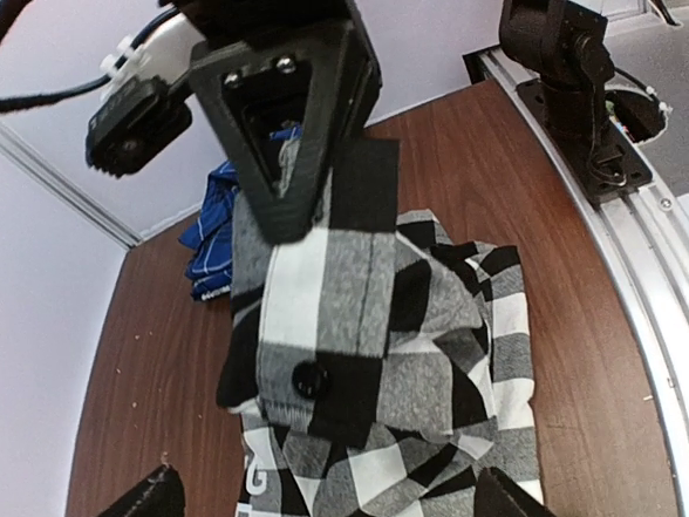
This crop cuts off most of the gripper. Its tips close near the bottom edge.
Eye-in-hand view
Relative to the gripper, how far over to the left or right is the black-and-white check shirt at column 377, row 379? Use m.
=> 0.014 m to the right
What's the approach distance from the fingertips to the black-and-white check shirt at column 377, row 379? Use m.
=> 0.027 m
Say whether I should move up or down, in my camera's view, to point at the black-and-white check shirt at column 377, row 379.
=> up
